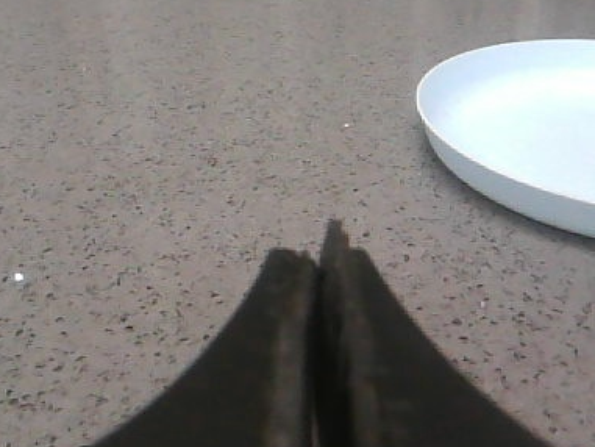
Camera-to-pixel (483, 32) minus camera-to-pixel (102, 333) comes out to two hundred fifty-three millimetres.
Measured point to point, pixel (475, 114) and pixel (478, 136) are twenty-three millimetres apart.
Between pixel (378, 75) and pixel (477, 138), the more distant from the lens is pixel (378, 75).
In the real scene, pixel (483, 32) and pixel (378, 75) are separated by one hundred eleven millimetres, point to point.
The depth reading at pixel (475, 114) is three hundred seventy-two millimetres.
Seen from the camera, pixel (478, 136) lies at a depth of three hundred fifty-three millimetres.
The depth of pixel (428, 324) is two hundred forty millimetres.
